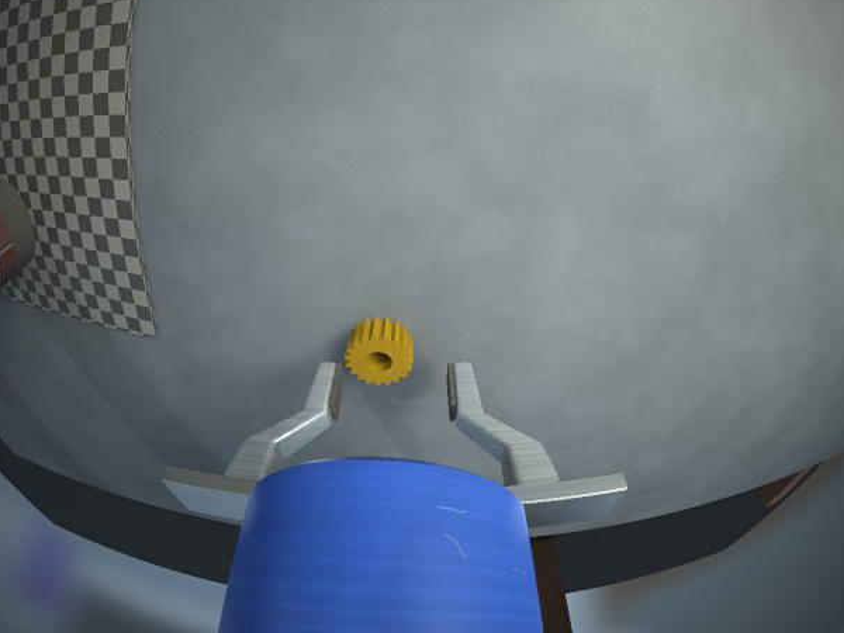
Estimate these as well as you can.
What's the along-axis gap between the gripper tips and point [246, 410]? Roughly 1.5 cm.
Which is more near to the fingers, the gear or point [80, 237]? The gear.
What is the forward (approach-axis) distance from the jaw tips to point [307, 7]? Roughly 1.7 cm.
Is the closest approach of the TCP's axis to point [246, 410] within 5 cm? No.
